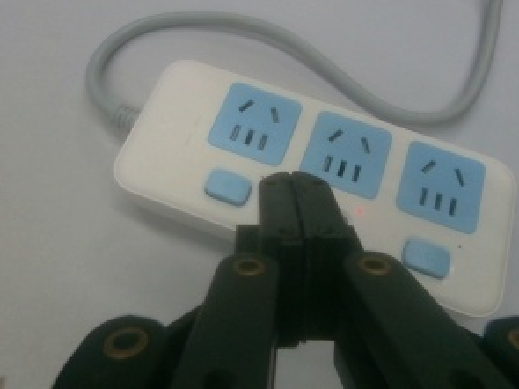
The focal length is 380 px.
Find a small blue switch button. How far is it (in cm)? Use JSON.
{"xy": [227, 185], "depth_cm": 15.7}
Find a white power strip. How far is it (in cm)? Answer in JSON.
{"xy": [227, 129], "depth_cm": 16.7}
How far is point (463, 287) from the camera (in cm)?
14.6
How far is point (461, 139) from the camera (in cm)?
20.0
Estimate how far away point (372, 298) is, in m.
0.062
